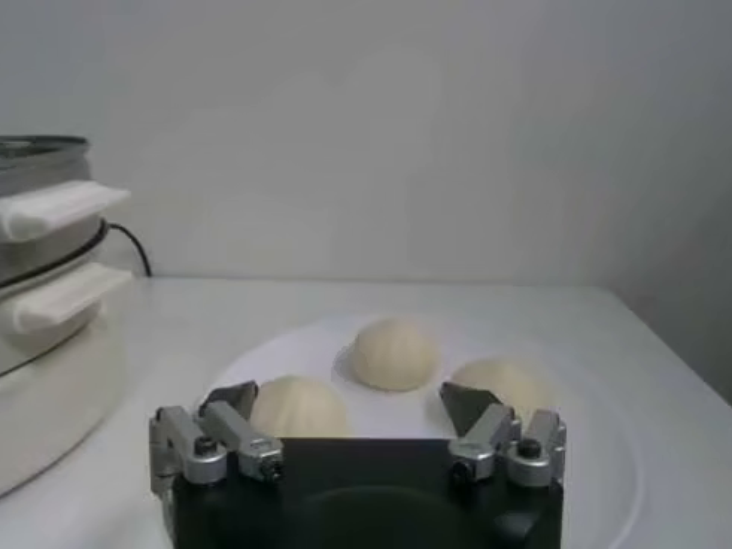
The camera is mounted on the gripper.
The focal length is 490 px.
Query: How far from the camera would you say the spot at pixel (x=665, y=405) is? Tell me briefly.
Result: About 438mm from the camera.
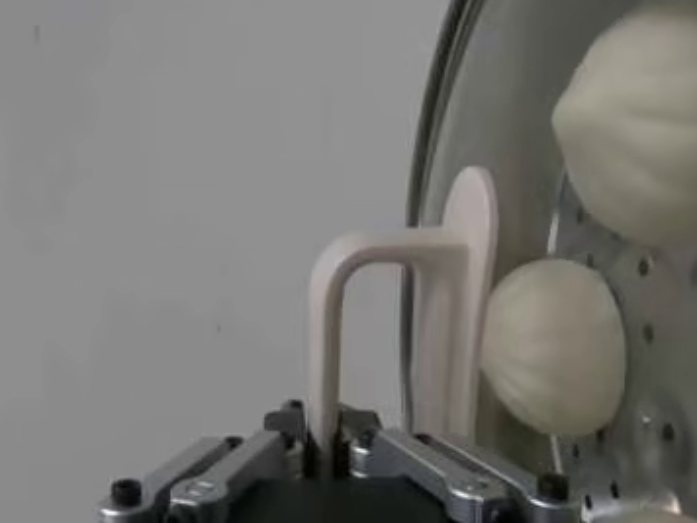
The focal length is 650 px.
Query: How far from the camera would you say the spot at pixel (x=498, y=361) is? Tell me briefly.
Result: About 276mm from the camera.
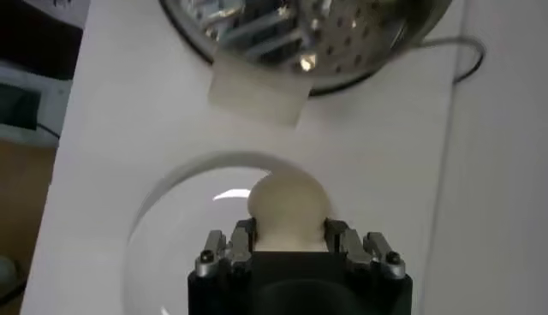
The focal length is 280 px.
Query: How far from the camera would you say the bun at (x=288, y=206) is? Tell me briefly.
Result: About 221mm from the camera.
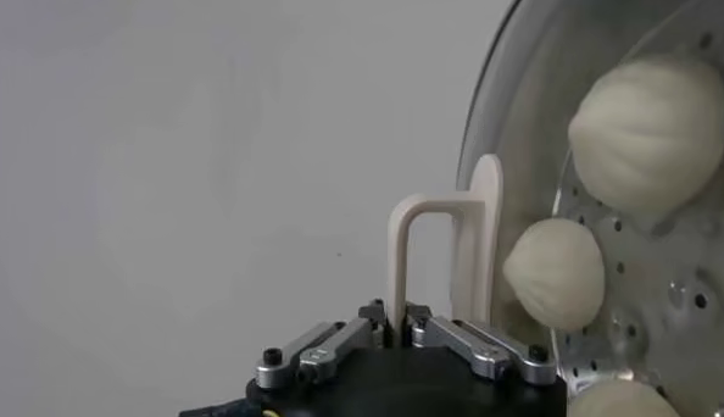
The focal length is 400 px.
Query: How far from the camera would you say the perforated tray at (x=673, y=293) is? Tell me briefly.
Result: About 201mm from the camera.
